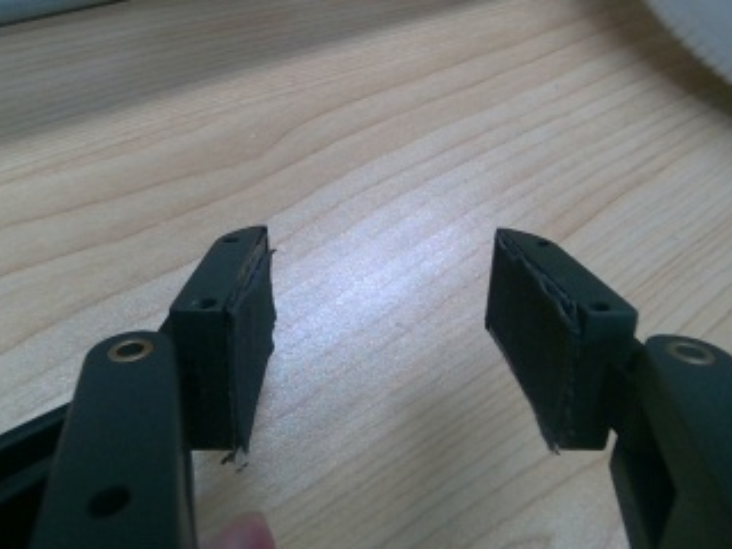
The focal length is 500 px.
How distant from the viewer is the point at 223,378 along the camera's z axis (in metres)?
0.074

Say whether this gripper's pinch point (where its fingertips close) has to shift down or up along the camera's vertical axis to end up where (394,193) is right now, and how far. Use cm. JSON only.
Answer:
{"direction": "up", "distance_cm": 2.0}

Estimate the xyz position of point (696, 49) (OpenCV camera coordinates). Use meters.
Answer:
(0.138, -0.094, 0.210)

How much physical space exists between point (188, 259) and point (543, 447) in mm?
100

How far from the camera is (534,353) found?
89mm

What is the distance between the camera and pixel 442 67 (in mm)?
183

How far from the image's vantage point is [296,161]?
0.147 meters

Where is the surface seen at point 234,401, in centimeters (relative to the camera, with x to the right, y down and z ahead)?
(-2.0, 2.0, 7.6)

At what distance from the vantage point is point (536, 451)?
0.122m

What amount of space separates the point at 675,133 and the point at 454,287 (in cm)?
12.7

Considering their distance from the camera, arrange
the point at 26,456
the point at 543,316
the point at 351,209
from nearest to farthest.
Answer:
the point at 26,456
the point at 543,316
the point at 351,209

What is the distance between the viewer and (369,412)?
117mm

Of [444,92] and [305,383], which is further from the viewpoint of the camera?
[444,92]

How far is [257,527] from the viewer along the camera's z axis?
0.100 m

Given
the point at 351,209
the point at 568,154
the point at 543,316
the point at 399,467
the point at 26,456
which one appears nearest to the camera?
the point at 26,456

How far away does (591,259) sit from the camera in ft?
0.511

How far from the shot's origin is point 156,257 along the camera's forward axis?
122mm

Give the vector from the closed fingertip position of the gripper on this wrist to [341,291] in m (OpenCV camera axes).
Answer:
(-0.008, 0.009, 0.022)

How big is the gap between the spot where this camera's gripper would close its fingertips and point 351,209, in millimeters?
39

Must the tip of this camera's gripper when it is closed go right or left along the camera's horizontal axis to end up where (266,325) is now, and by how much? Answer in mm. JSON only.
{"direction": "left", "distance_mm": 21}

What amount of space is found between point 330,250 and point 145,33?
96 millimetres

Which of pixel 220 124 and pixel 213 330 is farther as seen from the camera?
pixel 220 124

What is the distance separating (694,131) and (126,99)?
209mm

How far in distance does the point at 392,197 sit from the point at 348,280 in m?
0.032

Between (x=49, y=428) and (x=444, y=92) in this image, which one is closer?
(x=49, y=428)

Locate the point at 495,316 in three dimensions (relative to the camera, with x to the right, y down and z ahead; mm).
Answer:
(27, 9, 106)

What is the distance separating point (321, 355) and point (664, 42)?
0.219m
